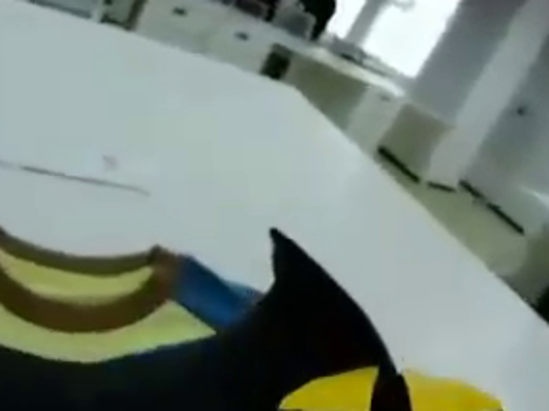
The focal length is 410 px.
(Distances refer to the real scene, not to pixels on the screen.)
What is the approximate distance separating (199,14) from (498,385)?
7.204ft

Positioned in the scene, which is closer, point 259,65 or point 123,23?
point 123,23

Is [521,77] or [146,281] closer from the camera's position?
[146,281]

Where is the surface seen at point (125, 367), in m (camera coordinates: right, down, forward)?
(-0.079, 0.078, 0.182)

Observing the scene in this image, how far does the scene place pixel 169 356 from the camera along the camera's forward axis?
0.20 m

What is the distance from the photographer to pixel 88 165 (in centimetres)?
32.5

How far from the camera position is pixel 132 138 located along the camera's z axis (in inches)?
15.79

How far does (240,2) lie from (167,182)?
414.8 centimetres

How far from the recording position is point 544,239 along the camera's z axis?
1.67 meters

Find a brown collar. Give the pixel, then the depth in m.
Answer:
(75,287), 0.211 m

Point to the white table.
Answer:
[44, 58]

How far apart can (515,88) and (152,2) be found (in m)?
3.94

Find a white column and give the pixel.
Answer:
[498, 65]

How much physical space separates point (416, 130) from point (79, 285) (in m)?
4.16

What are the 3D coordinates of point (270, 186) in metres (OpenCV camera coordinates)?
(-0.004, -0.021, 0.450)

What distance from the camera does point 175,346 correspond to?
0.684ft

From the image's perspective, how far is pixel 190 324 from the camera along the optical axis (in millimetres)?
228

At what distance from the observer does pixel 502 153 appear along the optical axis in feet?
14.36

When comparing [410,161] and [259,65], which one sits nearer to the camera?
[259,65]

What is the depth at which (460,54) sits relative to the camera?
386.8 cm
